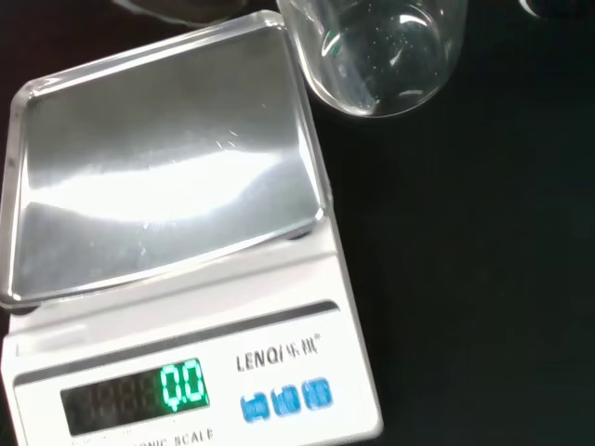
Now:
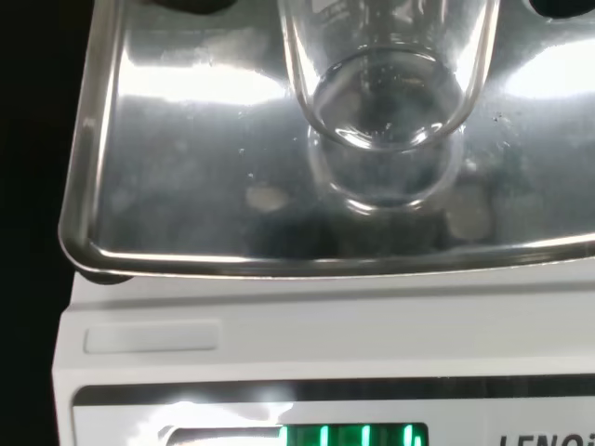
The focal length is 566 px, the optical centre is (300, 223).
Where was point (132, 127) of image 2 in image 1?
[30, 229]
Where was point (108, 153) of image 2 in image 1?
[18, 245]
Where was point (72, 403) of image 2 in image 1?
[13, 385]
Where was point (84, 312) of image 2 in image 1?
[15, 335]
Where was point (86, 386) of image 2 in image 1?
[19, 374]
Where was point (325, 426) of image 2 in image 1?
[146, 370]
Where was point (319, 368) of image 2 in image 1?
[139, 339]
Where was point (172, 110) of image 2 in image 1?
[52, 215]
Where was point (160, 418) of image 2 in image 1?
[59, 384]
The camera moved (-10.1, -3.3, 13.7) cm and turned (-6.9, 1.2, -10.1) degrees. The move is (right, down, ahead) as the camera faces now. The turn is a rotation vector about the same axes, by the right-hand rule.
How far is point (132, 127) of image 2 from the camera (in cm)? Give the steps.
Match in image 1: (30, 229)
Lens distortion: small
Without the rotation = (30, 229) rotated by (6.9, -1.2, 10.1) degrees = (22, 111)
Shift in x = 22 - 132 = -110 px
Pixels from centre = 22 - 300 = -278 px
Depth = (focal length * move right - pixels from centre * move ahead) / shift = (566 * (-10.1) - (-278) * 13.7) / (-110) = (-5716.6 - (-3808.6)) / (-110) = -1908 / (-110) = 17.3 cm
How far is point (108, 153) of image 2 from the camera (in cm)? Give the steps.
Match in image 1: (18, 245)
Lens distortion: small
Without the rotation = (18, 245) rotated by (6.9, -1.2, 10.1) degrees = (7, 125)
Shift in x = 7 - 108 = -101 px
Pixels from centre = 7 - 300 = -293 px
Depth = (focal length * move right - pixels from centre * move ahead) / shift = (566 * (-10.1) - (-293) * 13.7) / (-101) = (-5716.6 - (-4014.1)) / (-101) = -1702.5 / (-101) = 16.9 cm
